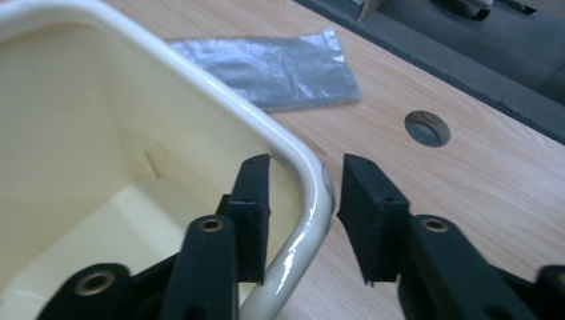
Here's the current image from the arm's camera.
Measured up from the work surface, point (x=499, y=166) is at 0 millimeters.
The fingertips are 130 millimeters off the work surface.
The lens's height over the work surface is 228 millimeters.
